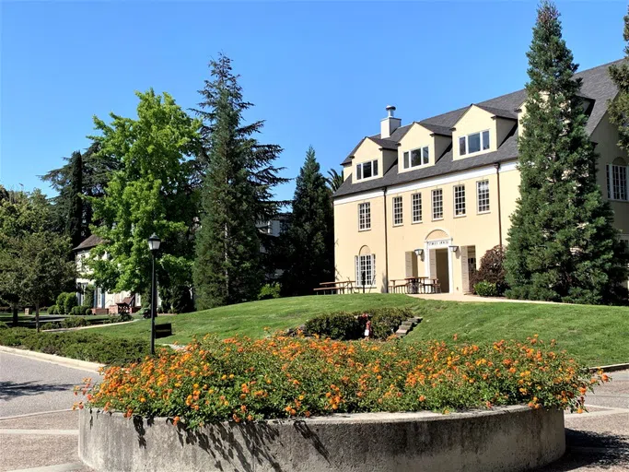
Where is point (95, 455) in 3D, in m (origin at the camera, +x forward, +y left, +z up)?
(6.76, 2.46, -2.46)

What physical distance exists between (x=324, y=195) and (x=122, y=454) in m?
42.5

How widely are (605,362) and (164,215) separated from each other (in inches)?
1067

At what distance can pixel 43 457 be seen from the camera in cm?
724

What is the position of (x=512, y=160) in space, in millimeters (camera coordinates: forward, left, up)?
(30062, -9882, 3746)

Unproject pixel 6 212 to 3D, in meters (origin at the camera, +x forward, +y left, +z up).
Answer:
(54.12, 27.64, 2.11)

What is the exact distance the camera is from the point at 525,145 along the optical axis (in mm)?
27484

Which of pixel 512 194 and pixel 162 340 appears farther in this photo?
pixel 512 194

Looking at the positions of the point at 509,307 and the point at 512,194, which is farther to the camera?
the point at 512,194

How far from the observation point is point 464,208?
32.8 meters

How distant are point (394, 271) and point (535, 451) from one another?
98.8 ft

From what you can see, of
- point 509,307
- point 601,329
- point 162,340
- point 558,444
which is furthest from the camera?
point 162,340

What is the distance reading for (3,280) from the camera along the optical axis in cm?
3119

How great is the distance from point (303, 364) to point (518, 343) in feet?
11.1

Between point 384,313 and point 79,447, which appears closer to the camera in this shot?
point 79,447

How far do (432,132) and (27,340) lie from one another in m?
24.2

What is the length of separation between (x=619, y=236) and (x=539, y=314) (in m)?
10.9

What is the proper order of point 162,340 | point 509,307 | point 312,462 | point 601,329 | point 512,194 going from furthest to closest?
1. point 512,194
2. point 162,340
3. point 509,307
4. point 601,329
5. point 312,462

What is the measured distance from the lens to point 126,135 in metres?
36.3

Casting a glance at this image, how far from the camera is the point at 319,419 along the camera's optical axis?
19.5 feet

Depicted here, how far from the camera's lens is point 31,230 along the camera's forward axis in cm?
5497

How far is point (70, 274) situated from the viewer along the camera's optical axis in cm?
3272

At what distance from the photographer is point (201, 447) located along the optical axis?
19.9 ft
